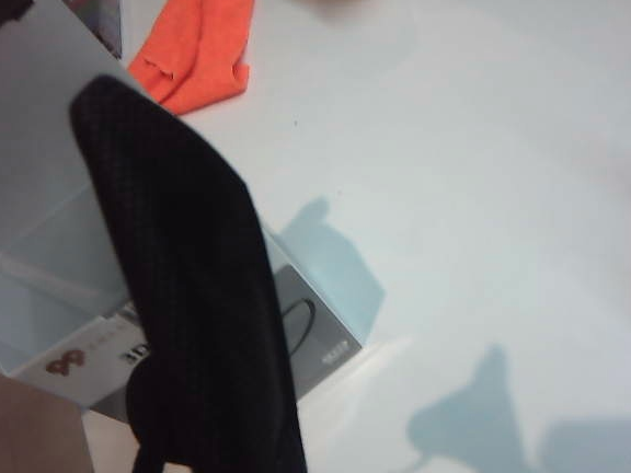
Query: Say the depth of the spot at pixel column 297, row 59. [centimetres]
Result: Estimated at 53.0 cm.
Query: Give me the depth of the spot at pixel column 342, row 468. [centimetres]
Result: I'd estimate 30.0 cm.
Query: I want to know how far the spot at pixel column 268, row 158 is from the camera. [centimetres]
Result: The camera is 47.0 cm from the spot at pixel column 268, row 158.
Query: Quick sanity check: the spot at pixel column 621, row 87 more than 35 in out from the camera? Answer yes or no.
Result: no
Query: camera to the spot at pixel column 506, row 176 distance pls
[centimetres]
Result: 36.0 cm.
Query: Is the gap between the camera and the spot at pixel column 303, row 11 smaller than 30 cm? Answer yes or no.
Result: no
